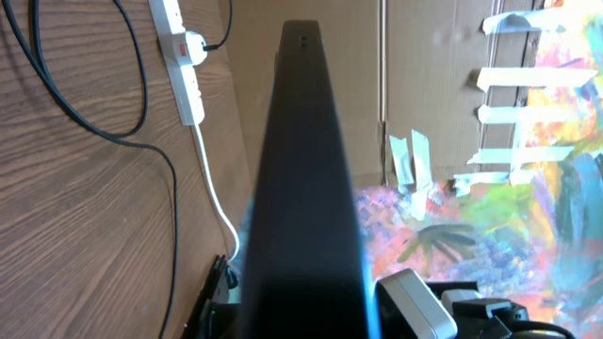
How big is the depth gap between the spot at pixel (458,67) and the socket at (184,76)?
About 378 millimetres.

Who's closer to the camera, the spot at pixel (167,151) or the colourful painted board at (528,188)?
The spot at pixel (167,151).

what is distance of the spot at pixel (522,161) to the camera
About 1001 millimetres.

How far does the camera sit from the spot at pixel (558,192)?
About 1045 millimetres.

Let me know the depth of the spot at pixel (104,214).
About 330 millimetres.

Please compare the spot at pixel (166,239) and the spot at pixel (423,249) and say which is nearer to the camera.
The spot at pixel (166,239).

